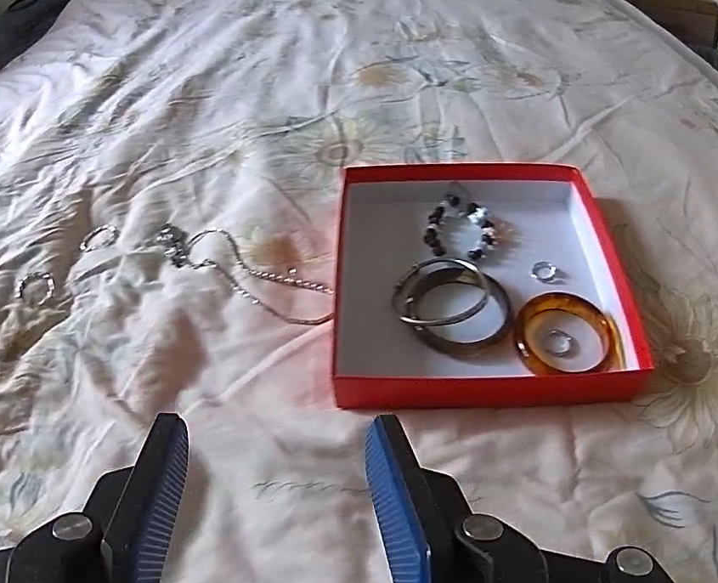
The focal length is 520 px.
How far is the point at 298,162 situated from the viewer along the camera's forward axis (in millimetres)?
518

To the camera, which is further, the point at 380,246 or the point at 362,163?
the point at 362,163

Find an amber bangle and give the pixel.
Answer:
(523, 336)

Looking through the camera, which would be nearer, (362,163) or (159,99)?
(362,163)

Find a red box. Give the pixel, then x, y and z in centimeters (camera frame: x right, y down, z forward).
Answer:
(485,395), at (7.7, 6.1, 30.4)

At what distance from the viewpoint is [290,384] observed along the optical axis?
0.349m

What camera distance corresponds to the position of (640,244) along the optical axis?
0.393 metres

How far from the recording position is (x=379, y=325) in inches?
14.47

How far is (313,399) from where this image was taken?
0.337 m

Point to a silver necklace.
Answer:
(264, 285)

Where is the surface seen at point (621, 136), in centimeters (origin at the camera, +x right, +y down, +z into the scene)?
(28.6, -16.2, 49.4)

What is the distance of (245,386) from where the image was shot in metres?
0.352

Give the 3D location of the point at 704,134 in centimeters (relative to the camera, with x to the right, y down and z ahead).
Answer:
(39.8, -17.2, 47.9)

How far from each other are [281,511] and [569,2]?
42.65 inches

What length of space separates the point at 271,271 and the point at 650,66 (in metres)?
0.636

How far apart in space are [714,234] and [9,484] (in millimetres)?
600

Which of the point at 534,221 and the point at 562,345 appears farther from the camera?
the point at 534,221

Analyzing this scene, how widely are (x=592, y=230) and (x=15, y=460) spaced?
1.571 ft

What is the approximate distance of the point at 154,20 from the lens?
3.676 ft

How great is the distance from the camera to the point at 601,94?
572mm
